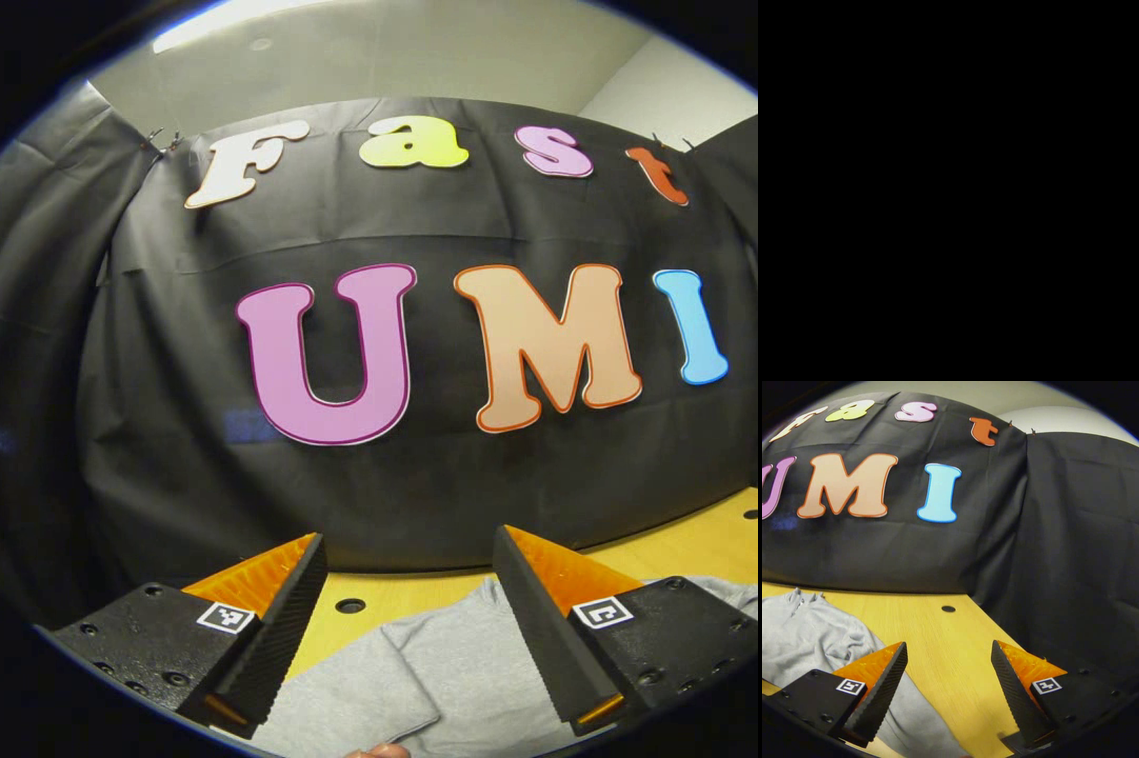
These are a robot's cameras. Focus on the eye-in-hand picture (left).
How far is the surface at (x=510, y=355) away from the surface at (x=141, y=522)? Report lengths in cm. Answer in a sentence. distance from the surface at (x=510, y=355) to the surface at (x=141, y=522) is roughly 81.6 cm
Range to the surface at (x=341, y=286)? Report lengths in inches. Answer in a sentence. Measured from the camera, the surface at (x=341, y=286) is 22.1 in away.
